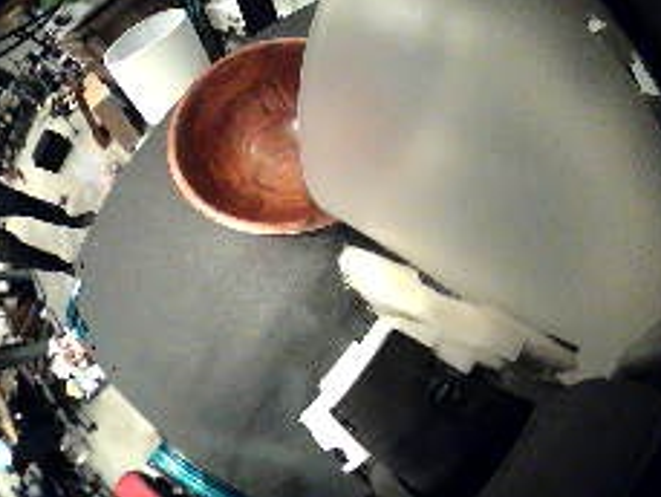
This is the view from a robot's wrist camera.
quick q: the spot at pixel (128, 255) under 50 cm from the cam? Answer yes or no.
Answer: Yes.
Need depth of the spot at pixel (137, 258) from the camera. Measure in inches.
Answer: 8.8 in or so.
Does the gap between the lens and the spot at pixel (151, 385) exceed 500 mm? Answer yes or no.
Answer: No.
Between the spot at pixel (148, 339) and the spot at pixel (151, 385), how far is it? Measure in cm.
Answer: Roughly 6.8 cm in a straight line.
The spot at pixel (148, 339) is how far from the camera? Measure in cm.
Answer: About 21.2 cm.
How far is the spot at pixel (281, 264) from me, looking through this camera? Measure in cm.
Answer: 23.1 cm or so.
